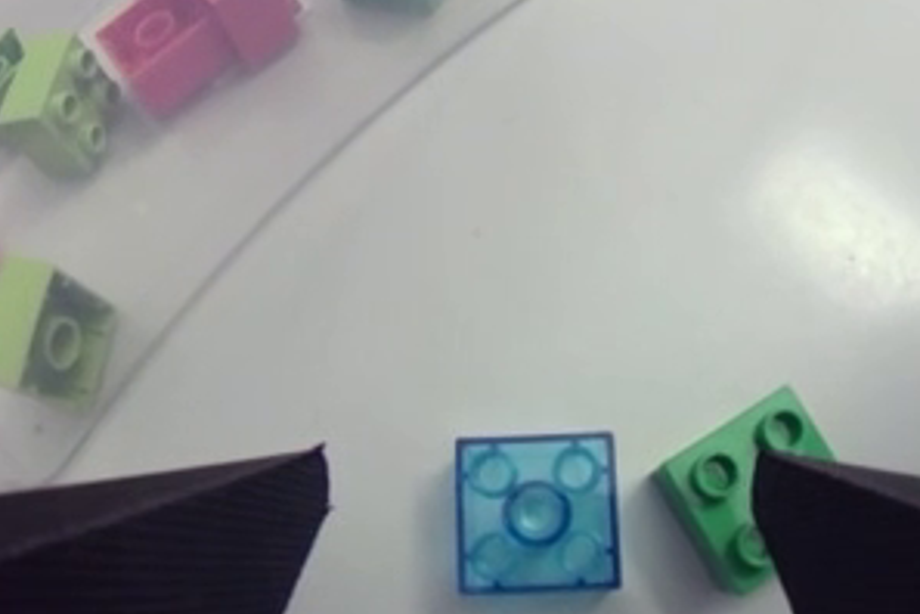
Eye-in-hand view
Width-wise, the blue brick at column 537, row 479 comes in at 3.0 centimetres.
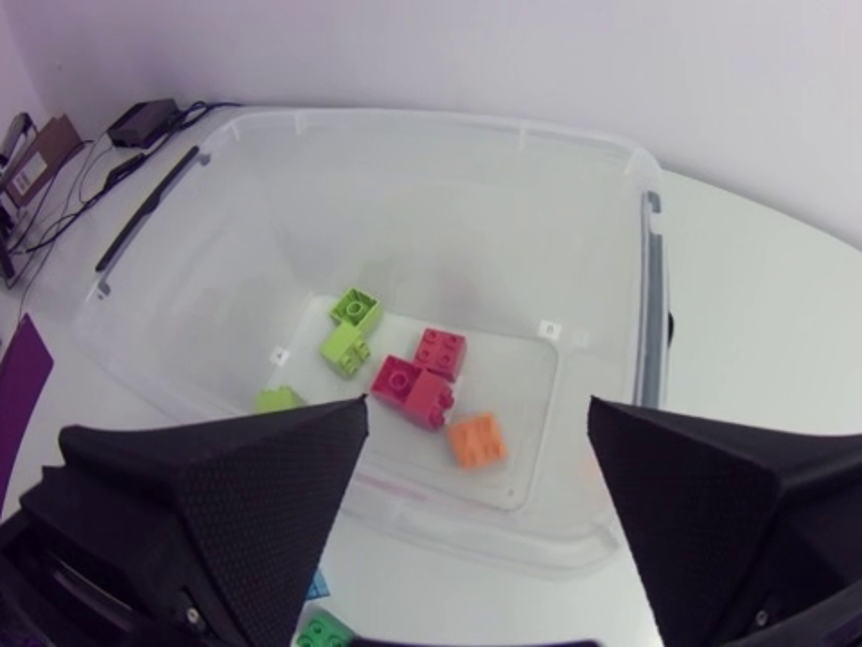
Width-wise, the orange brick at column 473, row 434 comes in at 3.2 centimetres.
